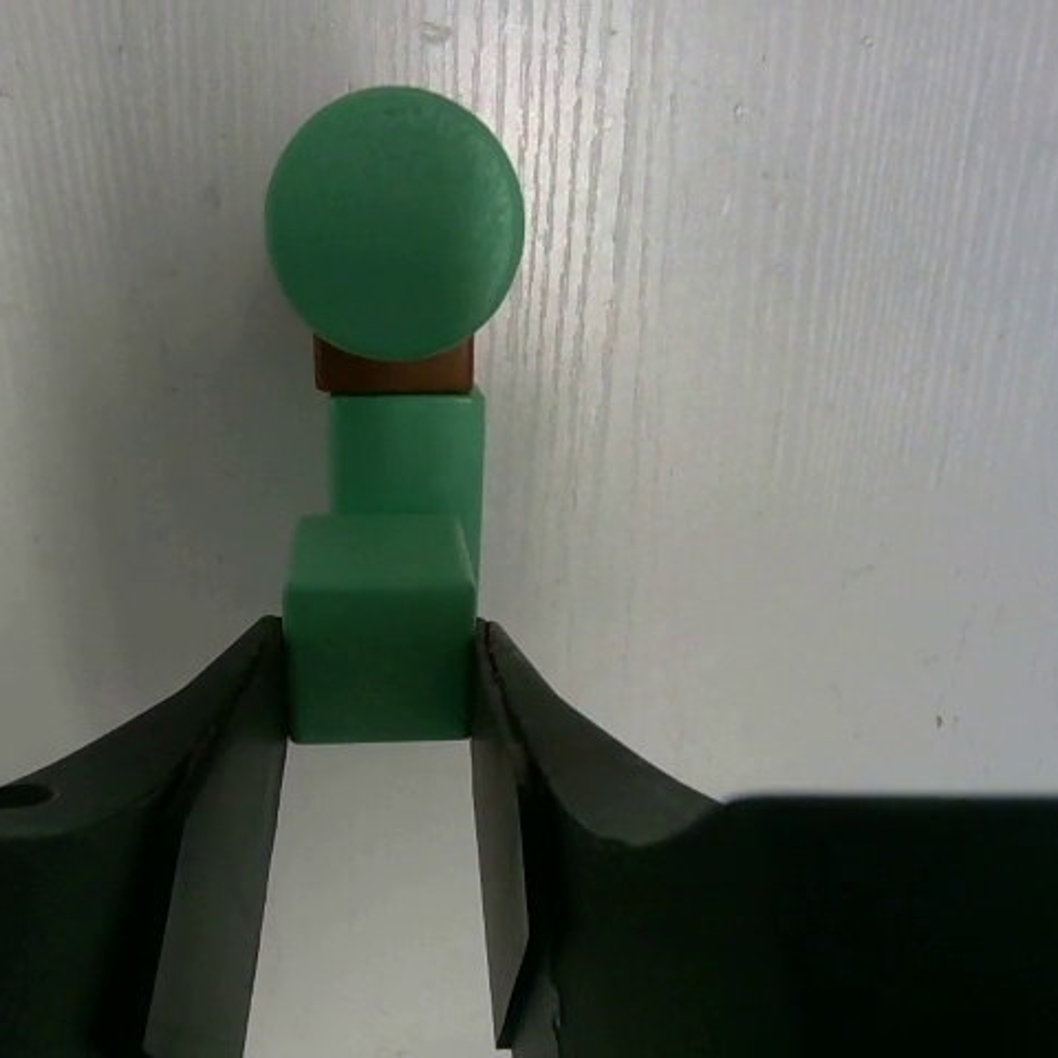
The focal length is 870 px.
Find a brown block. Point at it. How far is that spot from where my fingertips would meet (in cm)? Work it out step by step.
Where the fingertips would meet: pixel (382, 638), depth ≈ 14.9 cm
Brown block: pixel (342, 373), depth ≈ 15.9 cm
Forward = object depth - fingertip depth = 15.9 - 14.9 = 1.0 cm
Right of the fingertips ≈ -0.8 cm
Down from the fingertips ≈ -4.8 cm
Total distance = sqrt(forward^2 + right^2 + down^2) = sqrt(1.0^2 + (-0.8)^2 + (-4.8)^2) = 5.0 cm
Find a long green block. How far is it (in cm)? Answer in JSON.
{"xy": [382, 589], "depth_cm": 13.1}
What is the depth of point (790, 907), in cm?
3.3
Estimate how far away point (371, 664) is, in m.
0.135
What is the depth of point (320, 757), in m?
0.224
